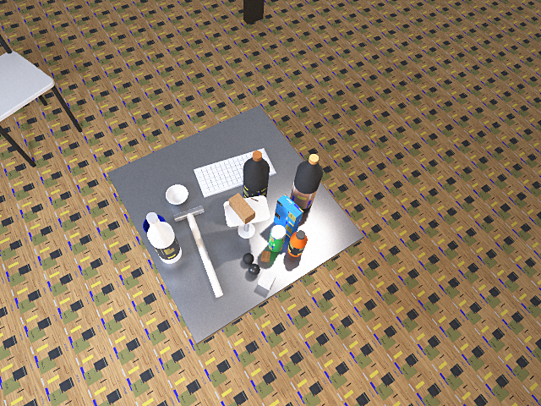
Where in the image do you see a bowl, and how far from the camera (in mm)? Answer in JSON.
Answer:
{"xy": [177, 194], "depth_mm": 1378}

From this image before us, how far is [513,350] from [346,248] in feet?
4.878

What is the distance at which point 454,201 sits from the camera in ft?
8.164

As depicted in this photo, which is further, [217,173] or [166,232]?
[217,173]

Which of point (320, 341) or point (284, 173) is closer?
point (284, 173)

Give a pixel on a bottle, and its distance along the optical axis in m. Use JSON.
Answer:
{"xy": [163, 239], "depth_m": 1.086}

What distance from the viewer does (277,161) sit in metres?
1.484

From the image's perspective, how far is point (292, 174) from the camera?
146.0cm

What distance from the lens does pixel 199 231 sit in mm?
1299

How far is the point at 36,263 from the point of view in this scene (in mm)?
2102

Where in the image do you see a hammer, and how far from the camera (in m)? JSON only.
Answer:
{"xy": [200, 245], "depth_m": 1.267}

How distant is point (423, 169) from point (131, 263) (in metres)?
2.078

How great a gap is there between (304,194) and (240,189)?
28.9 centimetres

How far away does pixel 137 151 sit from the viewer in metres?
2.505

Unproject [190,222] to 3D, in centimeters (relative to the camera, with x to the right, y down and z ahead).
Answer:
(-29.1, 6.9, 130.8)

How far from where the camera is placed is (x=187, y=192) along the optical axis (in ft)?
4.445

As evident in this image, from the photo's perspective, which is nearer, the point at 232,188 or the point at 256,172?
the point at 256,172

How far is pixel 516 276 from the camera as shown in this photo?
2.264 m

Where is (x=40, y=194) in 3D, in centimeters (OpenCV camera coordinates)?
(-147.7, -5.1, 230.5)

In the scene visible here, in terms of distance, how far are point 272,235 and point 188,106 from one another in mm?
1853
